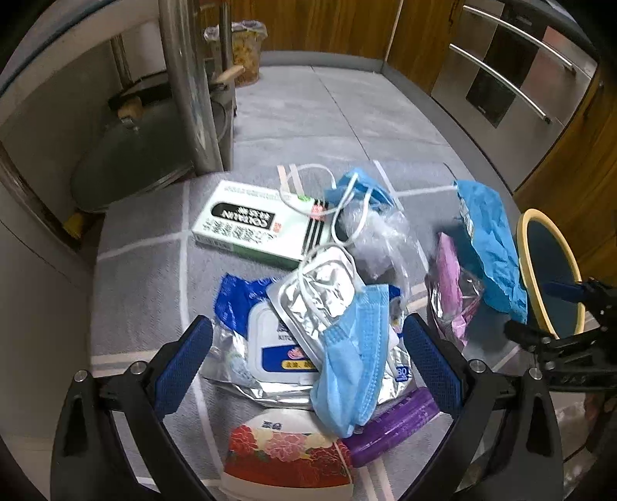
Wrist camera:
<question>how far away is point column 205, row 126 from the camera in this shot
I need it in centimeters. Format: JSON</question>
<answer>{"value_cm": 21.4}</answer>
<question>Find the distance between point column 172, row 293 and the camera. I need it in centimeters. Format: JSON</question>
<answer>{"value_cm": 19.5}</answer>
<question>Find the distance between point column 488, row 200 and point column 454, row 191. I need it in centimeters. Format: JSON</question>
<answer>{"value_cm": 7.4}</answer>
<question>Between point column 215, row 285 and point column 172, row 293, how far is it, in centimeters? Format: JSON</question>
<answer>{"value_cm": 4.5}</answer>
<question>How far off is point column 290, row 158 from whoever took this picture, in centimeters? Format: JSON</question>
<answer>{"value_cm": 62.4}</answer>
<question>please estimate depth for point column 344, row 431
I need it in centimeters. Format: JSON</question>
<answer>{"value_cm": 10.4}</answer>
